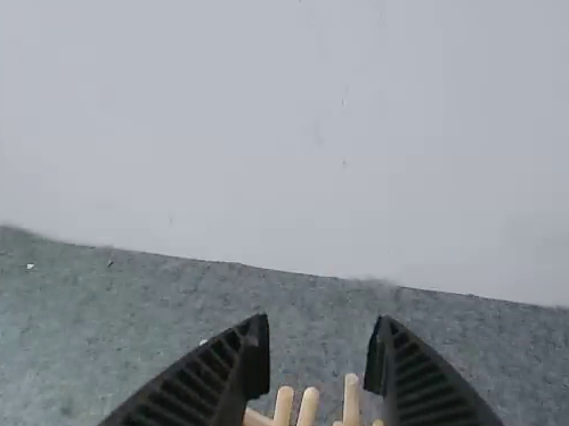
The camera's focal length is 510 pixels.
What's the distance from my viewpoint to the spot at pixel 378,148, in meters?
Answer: 0.398 m
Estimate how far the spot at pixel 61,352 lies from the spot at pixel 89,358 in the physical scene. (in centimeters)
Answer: 3.2 cm
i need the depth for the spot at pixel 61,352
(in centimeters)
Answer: 46.9 cm
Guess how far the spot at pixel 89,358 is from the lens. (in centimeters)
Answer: 45.7 cm
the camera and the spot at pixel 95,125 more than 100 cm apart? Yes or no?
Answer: no
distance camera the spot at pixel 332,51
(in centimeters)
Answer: 36.1 cm
